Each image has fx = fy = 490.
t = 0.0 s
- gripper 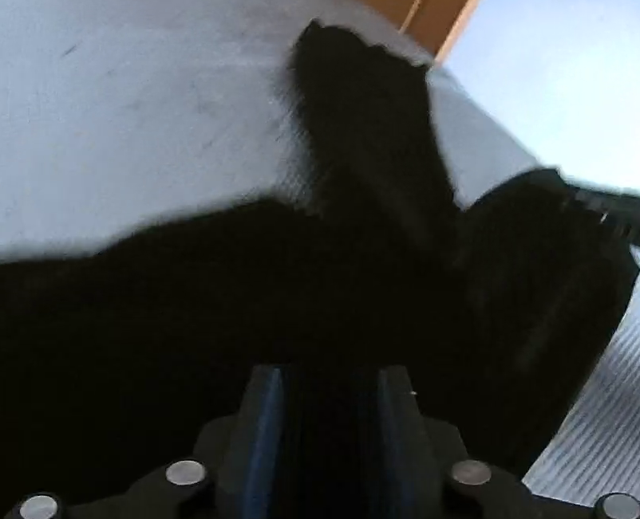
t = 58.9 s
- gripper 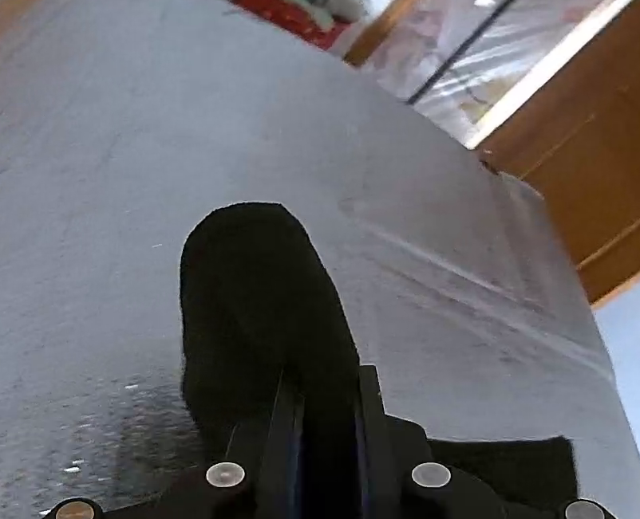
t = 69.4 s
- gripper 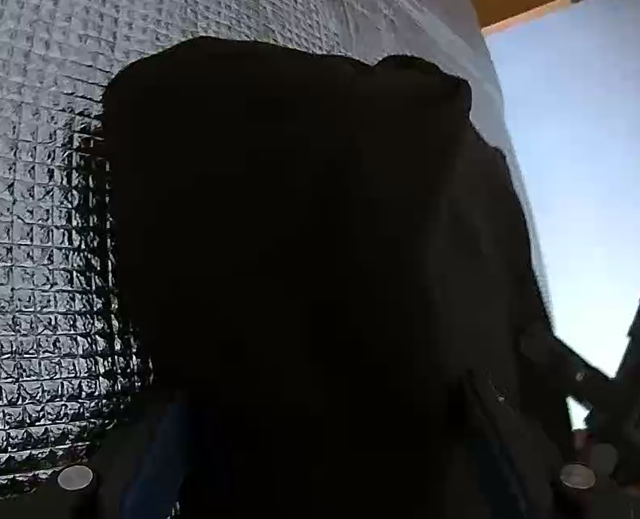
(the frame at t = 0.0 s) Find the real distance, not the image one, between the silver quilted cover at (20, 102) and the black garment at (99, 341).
0.166 metres
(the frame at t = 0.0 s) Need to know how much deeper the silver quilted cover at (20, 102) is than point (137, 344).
0.072 metres
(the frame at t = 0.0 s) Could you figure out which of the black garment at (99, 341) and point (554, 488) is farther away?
point (554, 488)
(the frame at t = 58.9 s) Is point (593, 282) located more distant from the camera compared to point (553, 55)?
no
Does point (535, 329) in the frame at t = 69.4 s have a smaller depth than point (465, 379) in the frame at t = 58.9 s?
yes
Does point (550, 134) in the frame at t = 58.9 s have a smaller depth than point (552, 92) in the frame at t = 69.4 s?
no
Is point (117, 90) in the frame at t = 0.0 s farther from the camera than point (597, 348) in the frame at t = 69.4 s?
no
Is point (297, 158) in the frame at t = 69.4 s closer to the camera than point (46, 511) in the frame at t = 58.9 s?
yes
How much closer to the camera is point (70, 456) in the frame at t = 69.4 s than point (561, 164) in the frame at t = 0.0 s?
1.101 metres
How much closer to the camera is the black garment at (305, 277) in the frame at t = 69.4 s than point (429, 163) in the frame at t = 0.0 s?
0.193 metres
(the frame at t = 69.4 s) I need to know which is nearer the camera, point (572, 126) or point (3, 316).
point (3, 316)
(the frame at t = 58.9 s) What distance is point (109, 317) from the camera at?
0.257 metres
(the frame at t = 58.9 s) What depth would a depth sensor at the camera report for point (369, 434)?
0.090 metres
